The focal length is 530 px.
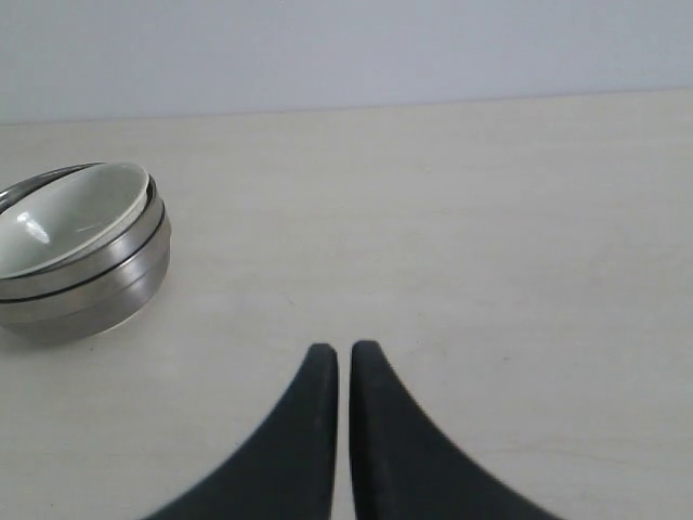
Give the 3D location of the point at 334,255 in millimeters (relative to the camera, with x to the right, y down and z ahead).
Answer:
(-9, 14, 433)

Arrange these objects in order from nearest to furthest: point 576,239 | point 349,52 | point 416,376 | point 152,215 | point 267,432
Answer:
point 267,432 < point 416,376 < point 152,215 < point 576,239 < point 349,52

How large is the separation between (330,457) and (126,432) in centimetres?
28.6

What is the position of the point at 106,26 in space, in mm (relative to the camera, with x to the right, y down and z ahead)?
(-283, -251, 641)

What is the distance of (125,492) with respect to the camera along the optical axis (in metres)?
0.287

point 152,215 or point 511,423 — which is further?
point 152,215

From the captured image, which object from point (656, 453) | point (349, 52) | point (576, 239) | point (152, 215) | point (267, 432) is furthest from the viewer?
point (349, 52)

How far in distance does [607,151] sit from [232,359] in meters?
0.404

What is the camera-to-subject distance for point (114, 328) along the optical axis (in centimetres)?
38.8

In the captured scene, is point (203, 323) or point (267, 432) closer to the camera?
point (267, 432)

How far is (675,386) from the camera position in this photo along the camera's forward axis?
0.305 meters

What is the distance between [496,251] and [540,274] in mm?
39

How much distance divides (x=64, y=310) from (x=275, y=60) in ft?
1.334

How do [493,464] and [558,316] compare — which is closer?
[493,464]

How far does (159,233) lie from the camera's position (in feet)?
1.241

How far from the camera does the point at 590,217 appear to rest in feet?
1.440

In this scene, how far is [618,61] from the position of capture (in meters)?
0.591

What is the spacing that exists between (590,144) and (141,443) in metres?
0.475

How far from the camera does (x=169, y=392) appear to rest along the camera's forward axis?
336mm

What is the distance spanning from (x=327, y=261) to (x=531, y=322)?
0.522 feet

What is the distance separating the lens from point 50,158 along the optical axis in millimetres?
632

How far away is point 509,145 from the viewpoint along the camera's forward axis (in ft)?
1.802

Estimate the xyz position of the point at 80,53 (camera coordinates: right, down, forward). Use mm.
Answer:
(-327, -228, 667)
